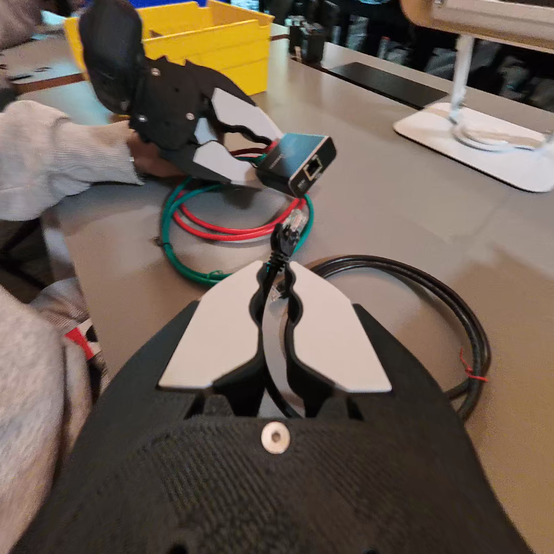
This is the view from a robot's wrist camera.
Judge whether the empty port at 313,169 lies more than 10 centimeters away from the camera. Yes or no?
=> yes
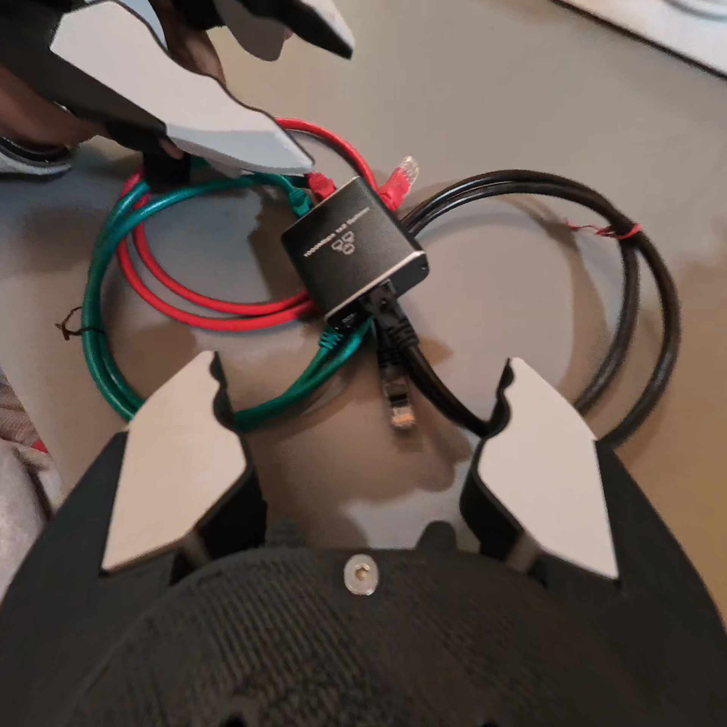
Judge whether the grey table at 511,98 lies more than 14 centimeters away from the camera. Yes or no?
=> yes
